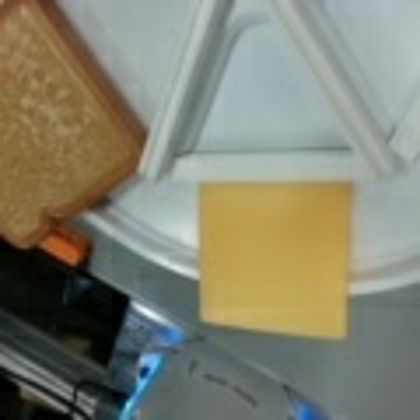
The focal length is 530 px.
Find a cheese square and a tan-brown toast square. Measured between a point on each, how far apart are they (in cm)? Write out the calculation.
Cheese square: at (274, 257), depth ≈ 21.5 cm
Tan-brown toast square: at (50, 117), depth ≈ 21.8 cm
Offset across the image ≈ 10.8 cm
Depth offset = 21.8 − 21.5 = 0.3 cm
Straight-line distance = √(offset across the image² + depth offset²) = √(10.8² + 0.3²) = 10.8 cm
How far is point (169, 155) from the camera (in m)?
0.210
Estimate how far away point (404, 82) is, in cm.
18.0
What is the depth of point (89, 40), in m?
0.215
